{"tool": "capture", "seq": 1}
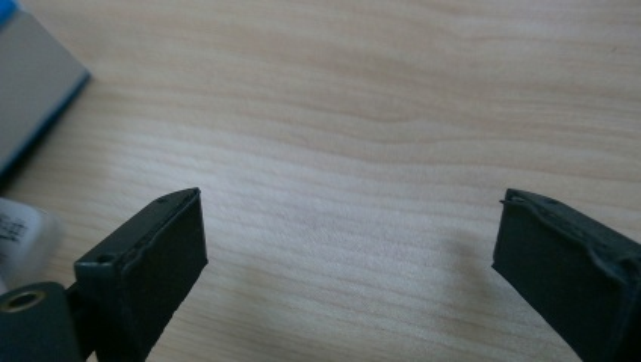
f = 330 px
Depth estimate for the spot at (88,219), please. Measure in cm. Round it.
13 centimetres
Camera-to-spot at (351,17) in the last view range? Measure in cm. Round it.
16 centimetres
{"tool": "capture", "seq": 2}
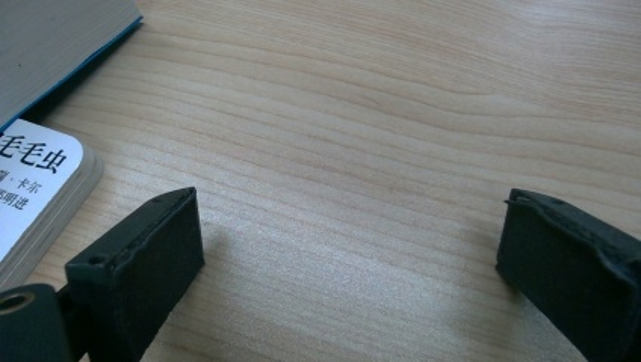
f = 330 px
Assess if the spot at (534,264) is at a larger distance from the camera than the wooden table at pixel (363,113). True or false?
false
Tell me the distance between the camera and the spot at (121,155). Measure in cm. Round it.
11 centimetres
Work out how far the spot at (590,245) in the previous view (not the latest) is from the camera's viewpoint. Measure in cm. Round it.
6 centimetres
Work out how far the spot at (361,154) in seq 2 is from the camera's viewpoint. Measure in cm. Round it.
11 centimetres
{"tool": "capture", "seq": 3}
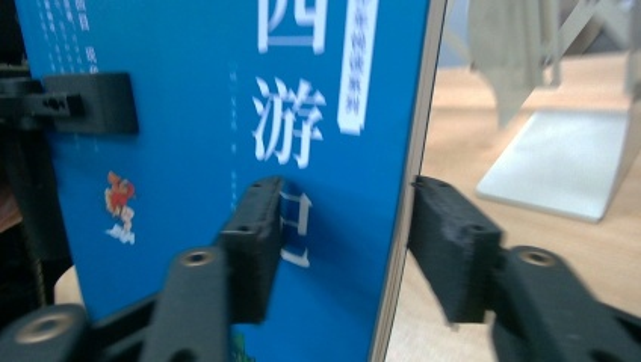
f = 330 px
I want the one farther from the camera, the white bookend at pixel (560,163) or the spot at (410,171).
the white bookend at pixel (560,163)
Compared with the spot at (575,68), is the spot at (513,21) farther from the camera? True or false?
false
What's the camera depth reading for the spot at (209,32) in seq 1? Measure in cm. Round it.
16 centimetres
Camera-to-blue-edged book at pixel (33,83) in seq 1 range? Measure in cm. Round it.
13 centimetres
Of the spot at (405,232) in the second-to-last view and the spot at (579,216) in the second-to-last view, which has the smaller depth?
the spot at (579,216) in the second-to-last view
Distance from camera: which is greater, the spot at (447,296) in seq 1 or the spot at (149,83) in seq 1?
the spot at (149,83) in seq 1
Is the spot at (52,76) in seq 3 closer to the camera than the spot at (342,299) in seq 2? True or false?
false
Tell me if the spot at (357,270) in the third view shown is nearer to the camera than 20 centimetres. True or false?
true
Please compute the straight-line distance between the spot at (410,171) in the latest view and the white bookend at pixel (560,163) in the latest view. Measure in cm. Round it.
24 centimetres
